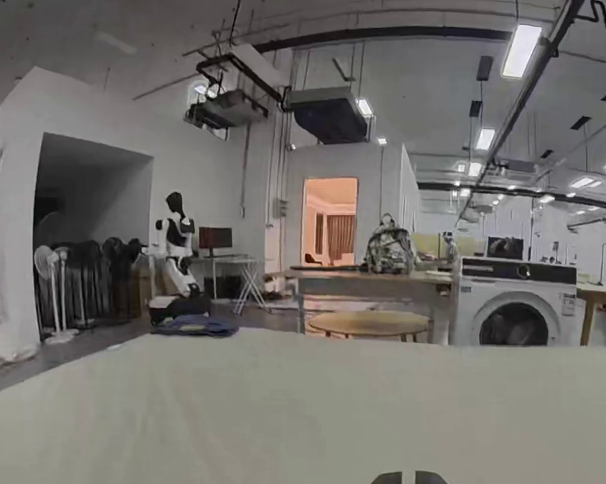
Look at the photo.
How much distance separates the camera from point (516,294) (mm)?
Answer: Around 1290 mm
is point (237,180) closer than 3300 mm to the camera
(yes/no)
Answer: No
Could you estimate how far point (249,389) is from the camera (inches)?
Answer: Around 24.7 in
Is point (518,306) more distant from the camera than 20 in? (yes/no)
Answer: Yes
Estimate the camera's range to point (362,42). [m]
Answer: Around 6.115 m
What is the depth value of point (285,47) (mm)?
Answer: Around 4237 mm
